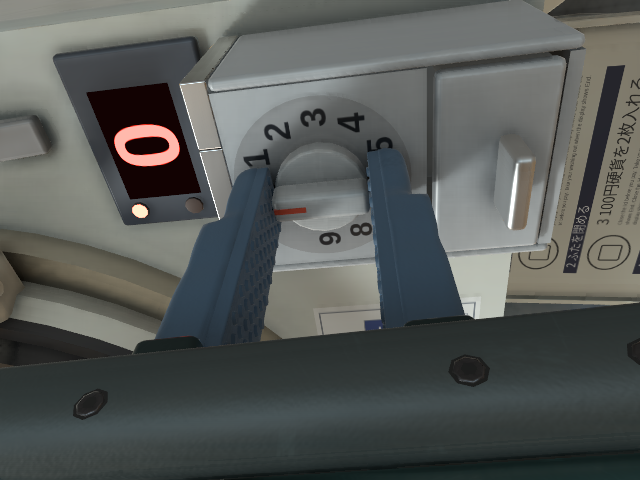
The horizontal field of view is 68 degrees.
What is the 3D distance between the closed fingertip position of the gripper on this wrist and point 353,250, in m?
0.029

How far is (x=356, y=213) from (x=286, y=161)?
26 millimetres

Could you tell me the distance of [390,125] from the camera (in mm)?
141

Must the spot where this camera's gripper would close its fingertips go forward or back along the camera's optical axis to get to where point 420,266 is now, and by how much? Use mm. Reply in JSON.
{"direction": "back", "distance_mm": 57}

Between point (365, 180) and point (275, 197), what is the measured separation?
27mm

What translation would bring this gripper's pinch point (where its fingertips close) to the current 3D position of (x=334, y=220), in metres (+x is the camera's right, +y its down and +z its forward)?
(0.004, 0.011, 0.001)

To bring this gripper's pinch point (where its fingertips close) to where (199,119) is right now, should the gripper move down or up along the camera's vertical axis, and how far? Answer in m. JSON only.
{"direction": "up", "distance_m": 0.019}

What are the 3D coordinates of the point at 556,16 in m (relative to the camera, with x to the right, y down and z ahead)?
(0.404, -0.382, 0.814)

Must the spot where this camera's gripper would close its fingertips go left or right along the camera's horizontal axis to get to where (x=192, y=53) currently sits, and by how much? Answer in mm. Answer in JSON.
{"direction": "left", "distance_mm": 49}

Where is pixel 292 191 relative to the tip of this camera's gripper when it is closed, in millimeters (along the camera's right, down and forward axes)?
(-9, 3, -11)

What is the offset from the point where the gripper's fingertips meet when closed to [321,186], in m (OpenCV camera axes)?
(0.000, 0.001, -0.010)

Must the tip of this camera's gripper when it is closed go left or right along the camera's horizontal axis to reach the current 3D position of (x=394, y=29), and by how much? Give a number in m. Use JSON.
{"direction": "right", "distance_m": 0.024}

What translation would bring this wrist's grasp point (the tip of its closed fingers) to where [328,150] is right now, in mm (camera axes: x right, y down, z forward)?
(2, -9, -13)

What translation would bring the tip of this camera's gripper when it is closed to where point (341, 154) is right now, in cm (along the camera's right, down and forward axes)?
(0.5, -0.8, -1.2)

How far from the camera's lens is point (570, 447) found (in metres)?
0.049

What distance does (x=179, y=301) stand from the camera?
3.94 inches

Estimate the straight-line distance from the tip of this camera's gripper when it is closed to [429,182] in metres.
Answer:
0.064

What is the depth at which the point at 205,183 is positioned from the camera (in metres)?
0.214

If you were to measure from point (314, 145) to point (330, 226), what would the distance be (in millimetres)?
27

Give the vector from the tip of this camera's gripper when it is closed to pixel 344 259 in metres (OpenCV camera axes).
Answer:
(0.008, 0.024, 0.019)
